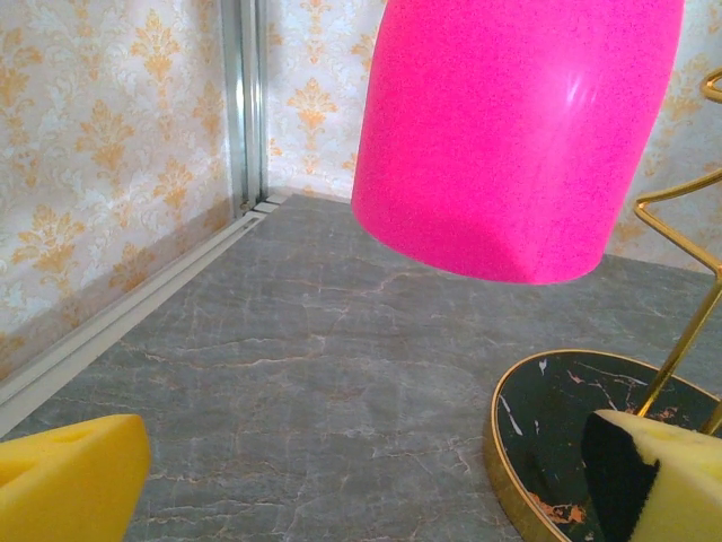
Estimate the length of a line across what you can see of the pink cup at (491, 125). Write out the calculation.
True span ≈ 7.5 cm
Opposite edges: (366, 106), (644, 149)
Apparent span = sqrt((644 - 366)^2 + (149 - 106)^2) = 281 px
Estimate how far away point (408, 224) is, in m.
0.12
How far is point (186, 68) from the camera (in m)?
0.42
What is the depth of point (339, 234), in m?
0.45
